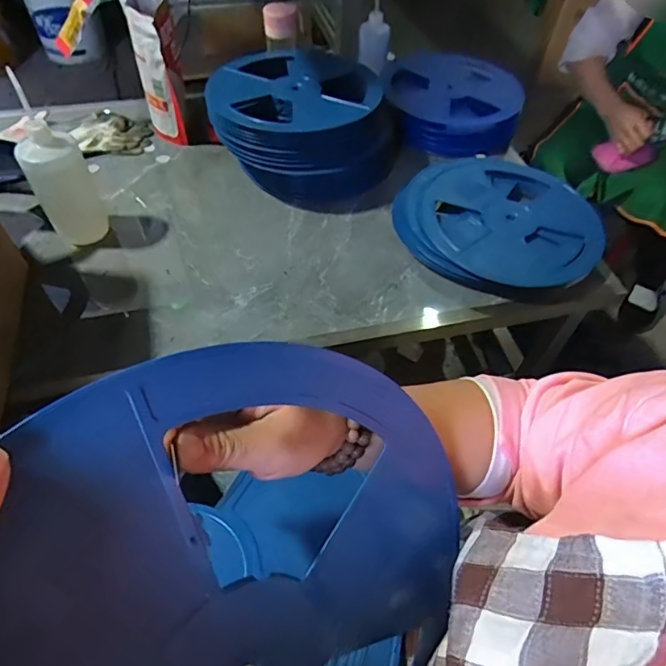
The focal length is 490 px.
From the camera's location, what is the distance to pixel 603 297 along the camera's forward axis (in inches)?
34.02

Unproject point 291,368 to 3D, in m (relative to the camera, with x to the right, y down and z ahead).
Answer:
(-0.020, 0.017, 0.233)

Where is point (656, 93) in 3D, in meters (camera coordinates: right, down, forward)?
(0.822, -0.609, 1.245)

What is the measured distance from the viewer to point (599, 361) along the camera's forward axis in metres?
1.492

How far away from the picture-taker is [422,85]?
3.619 feet

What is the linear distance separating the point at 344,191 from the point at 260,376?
31.32 inches

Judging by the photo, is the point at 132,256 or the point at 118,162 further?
the point at 118,162

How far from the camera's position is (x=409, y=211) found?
89.0 cm

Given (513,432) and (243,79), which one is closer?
(513,432)

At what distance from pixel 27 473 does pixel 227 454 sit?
81mm

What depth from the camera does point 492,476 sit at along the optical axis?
1.179ft

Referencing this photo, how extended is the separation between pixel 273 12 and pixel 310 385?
1.056 m

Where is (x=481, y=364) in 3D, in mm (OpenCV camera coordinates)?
(416, 87, 1371)

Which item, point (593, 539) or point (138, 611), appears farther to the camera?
point (593, 539)

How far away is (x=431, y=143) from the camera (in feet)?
3.503

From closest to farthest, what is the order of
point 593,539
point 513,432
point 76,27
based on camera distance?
1. point 593,539
2. point 513,432
3. point 76,27

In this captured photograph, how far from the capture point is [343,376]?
25.3cm

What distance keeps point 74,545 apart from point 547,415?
286 mm

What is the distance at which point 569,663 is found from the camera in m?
0.207

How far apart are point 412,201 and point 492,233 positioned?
158mm

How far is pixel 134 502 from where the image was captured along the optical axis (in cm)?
20.0

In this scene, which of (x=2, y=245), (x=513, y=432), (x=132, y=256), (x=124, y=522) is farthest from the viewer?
(x=132, y=256)

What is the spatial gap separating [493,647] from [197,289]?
2.252 feet
